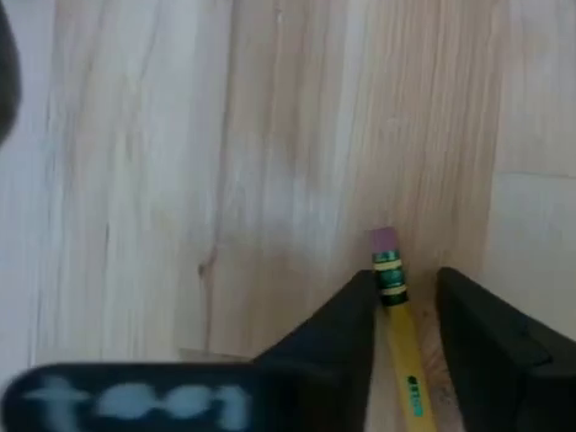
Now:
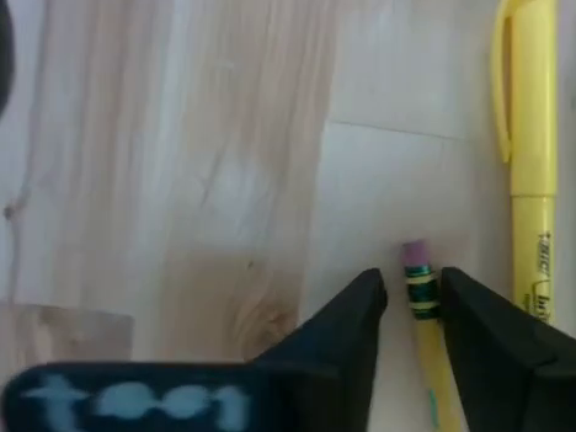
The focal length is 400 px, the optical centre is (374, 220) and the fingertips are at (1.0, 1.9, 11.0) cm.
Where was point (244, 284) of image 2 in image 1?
[420, 334]
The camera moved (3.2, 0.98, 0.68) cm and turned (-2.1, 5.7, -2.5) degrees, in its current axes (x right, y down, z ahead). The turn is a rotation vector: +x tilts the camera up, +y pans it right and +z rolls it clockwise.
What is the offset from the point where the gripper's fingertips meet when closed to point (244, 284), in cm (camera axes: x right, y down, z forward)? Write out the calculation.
Match in image 1: (420, 334)
Lens distortion: small
Corrected for the turn = (420, 334) rotated by (2.1, -5.7, 2.5) degrees = (375, 319)
Parallax in x = 375 − 244 = 131 px
Pixels from centre = 375 − 374 = 1 px
Depth = (focal length × move right − pixels from centre × move ahead) / parallax = (400 × 3.2 − 1 × 0.68) / 131 = (1280 − 0.68) / 131 = 1279.32 / 131 = 9.8 cm
Right of the camera = (x − centre x) × depth / focal length = (244 − 374) × 9.8 / 400 = -3.2 cm
Down from the camera = (y − centre y) × depth / focal length = (284 − 220) × 9.8 / 400 = 1.6 cm
From the fingertips = (right, down, depth) − fingertips = (-3.2, 1.6, 9.8) − (1.0, 1.9, 11.0) = (-4.2, -0.3, -1.2) cm
If I closed now, would that point be between the fingertips? maybe
